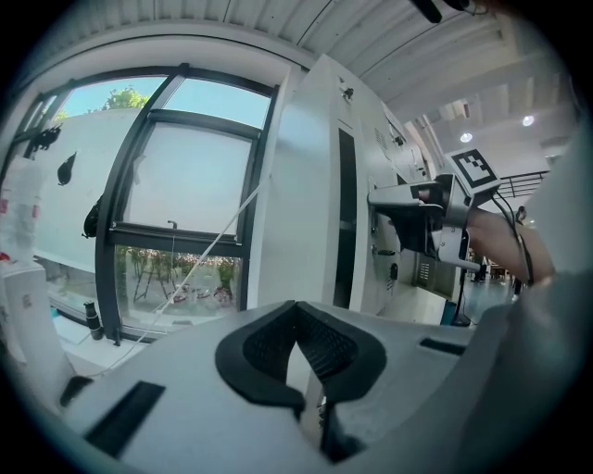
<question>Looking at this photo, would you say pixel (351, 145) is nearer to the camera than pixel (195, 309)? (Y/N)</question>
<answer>Y</answer>
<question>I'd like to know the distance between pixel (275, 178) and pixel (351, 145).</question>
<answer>~34.4 cm</answer>
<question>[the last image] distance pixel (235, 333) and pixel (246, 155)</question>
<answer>~109.3 cm</answer>
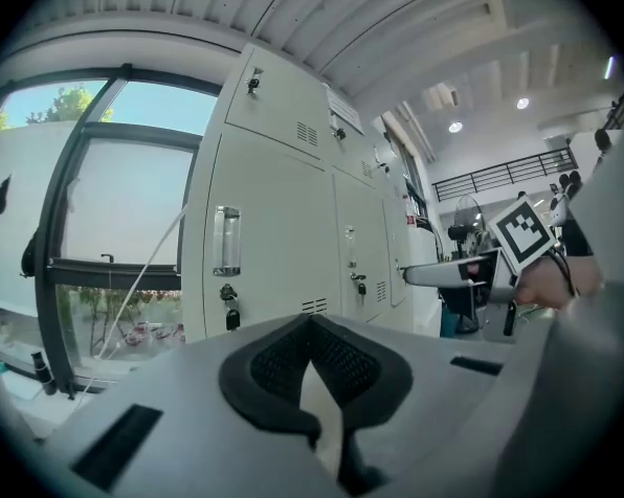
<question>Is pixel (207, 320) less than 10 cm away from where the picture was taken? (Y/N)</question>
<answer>N</answer>
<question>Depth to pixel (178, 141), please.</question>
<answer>~66.8 cm</answer>
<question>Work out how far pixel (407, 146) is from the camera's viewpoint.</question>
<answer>~428.7 cm</answer>
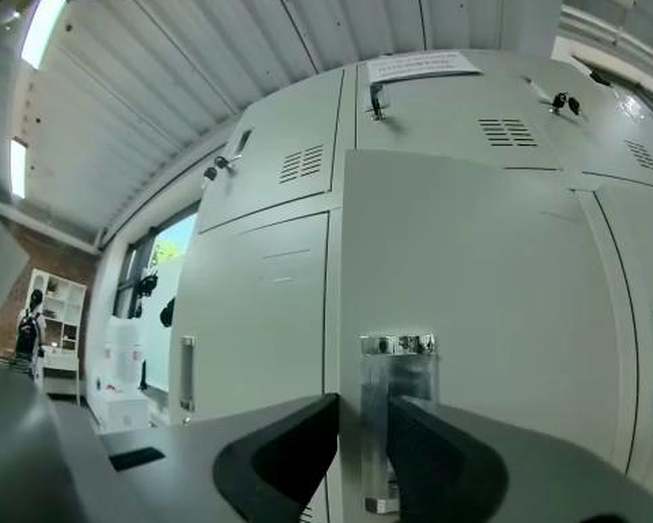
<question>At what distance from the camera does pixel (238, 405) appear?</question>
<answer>~20.2 cm</answer>
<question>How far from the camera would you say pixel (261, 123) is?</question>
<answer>~43.7 cm</answer>
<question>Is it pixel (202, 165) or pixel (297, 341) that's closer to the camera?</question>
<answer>pixel (297, 341)</answer>
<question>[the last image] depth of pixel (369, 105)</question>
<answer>~30.8 cm</answer>
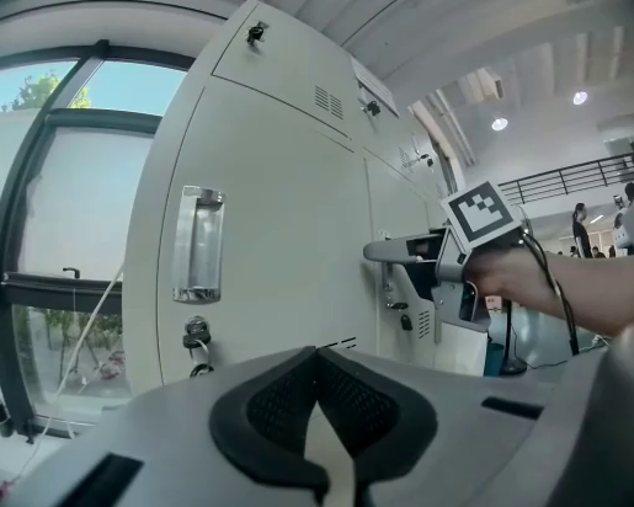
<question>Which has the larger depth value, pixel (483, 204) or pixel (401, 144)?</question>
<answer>pixel (401, 144)</answer>
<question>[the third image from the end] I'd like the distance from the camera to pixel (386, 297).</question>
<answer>~53.0 cm</answer>
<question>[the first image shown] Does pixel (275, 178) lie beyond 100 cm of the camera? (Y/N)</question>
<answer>N</answer>
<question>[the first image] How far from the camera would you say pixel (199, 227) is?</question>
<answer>~73.8 cm</answer>
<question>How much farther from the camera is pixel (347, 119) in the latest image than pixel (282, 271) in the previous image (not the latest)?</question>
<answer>9.2 cm</answer>
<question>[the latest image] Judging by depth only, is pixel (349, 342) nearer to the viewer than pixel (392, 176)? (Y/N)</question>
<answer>Y</answer>
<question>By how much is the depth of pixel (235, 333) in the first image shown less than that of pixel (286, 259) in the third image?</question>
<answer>18.4 cm</answer>
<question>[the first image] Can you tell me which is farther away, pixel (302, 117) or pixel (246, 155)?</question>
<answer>pixel (246, 155)</answer>
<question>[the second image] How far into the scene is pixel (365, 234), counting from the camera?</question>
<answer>~47.6 cm</answer>
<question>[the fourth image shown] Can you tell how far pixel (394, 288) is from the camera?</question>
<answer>~33.4 cm</answer>
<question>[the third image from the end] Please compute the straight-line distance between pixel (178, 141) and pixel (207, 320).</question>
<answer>~111.8 cm</answer>
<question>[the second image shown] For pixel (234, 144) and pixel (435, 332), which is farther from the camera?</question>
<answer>pixel (435, 332)</answer>
